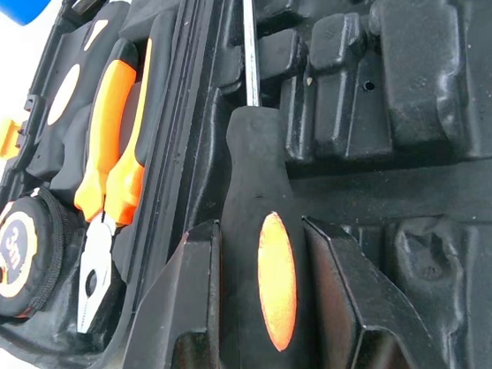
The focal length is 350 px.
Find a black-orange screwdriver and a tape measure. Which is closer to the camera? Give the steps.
Black-orange screwdriver: at (268, 357), depth ~ 7.1 cm
Tape measure: at (34, 227), depth ~ 16.0 cm
Compare the depths: 7.1 < 16.0
Closer to the camera: black-orange screwdriver
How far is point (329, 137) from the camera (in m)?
0.11
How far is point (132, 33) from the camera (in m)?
0.18
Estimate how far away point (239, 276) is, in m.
0.08
